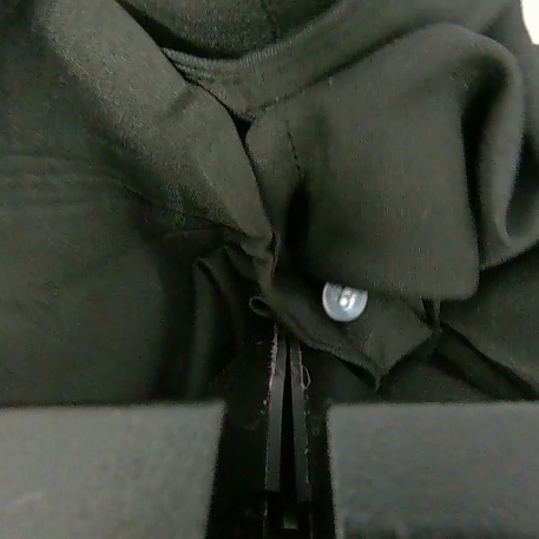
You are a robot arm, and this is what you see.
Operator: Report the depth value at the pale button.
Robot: Approximately 10.9 cm.
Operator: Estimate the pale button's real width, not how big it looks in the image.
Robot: Best guess: 1.0 cm.
